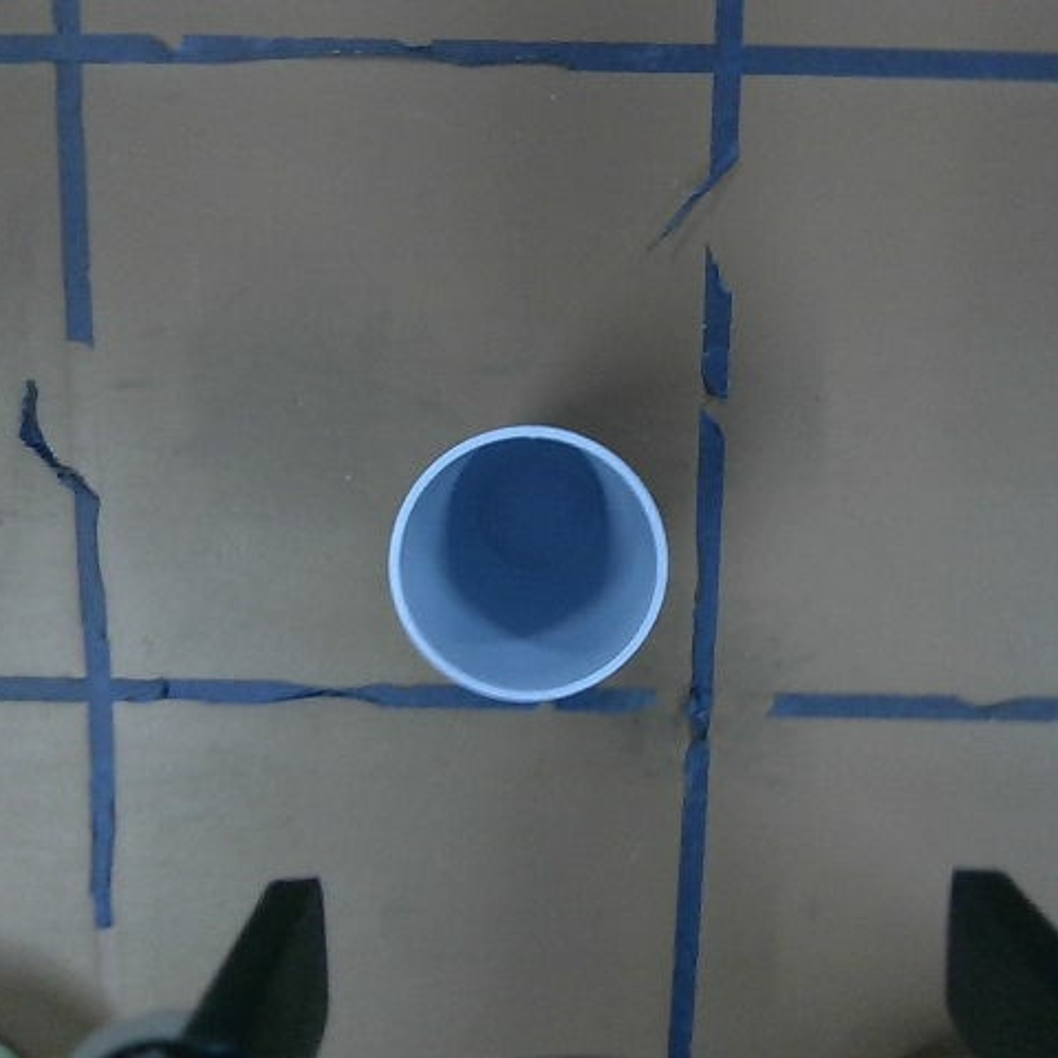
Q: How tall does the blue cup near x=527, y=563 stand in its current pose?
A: 96 mm
